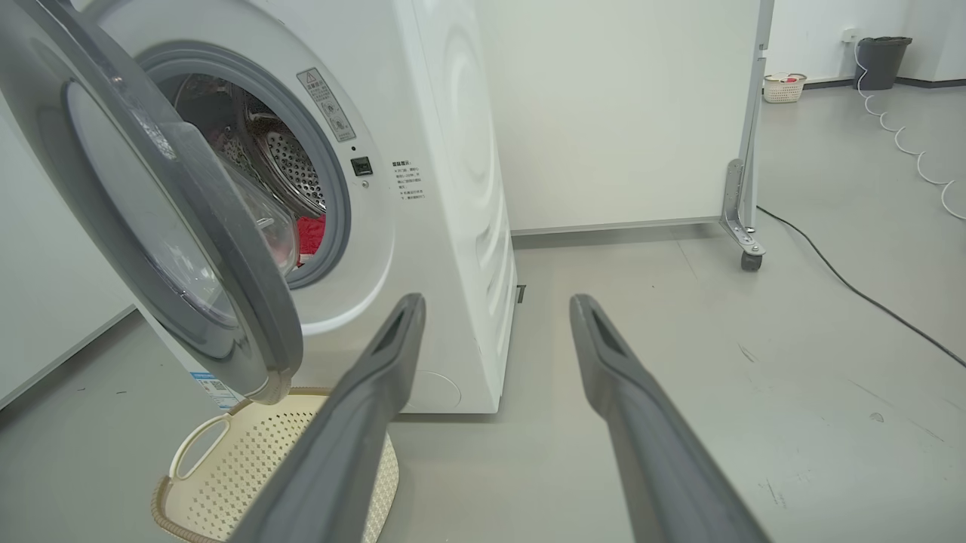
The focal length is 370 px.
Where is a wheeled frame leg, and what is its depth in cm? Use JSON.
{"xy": [733, 225], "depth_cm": 93.3}
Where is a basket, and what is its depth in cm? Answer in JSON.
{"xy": [202, 498], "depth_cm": 50.9}
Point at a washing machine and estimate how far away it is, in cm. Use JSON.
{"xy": [299, 106], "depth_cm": 39.9}
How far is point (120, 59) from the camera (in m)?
0.240
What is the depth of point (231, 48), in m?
0.373
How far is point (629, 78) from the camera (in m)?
0.822
